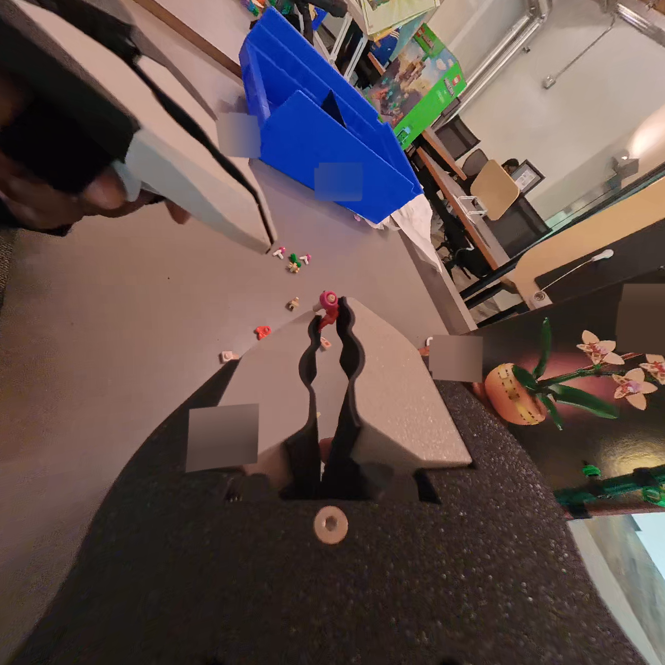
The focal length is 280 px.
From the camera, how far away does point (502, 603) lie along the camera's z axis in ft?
0.14

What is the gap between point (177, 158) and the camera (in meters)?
0.09

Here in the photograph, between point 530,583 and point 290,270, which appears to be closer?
point 530,583

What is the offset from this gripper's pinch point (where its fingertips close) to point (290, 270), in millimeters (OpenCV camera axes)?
(-46, -59, 170)

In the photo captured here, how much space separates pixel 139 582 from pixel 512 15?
703.6cm

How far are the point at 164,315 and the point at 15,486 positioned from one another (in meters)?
0.11

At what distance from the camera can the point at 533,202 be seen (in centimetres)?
430.3

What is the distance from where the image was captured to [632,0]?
3.30 m

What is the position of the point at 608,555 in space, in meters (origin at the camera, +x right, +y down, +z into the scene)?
(2.498, 2.015, 2.526)

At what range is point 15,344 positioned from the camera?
14.3 centimetres

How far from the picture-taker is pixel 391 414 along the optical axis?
0.07 m

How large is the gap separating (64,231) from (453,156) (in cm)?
335.5

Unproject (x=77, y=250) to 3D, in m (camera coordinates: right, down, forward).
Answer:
(-0.167, -0.054, 0.183)

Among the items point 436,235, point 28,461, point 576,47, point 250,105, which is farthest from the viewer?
point 576,47

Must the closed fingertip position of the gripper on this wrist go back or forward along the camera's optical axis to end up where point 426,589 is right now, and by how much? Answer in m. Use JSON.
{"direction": "back", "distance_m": 0.101}

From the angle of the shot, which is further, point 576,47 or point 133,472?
point 576,47

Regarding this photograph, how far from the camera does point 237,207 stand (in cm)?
11.0

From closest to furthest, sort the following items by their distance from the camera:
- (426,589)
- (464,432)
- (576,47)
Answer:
(426,589)
(464,432)
(576,47)

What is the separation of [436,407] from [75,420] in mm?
176

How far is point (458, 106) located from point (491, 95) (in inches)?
19.91

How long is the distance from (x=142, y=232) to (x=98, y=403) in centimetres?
13.8

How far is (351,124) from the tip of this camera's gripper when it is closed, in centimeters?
58.3

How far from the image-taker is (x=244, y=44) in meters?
0.41

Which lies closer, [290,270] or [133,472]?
[133,472]

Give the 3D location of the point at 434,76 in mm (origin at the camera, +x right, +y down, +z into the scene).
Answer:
(269, -671, 732)

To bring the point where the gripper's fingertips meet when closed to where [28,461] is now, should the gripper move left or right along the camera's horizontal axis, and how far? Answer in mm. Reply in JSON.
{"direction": "left", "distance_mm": 137}

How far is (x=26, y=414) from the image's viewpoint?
5.26 inches
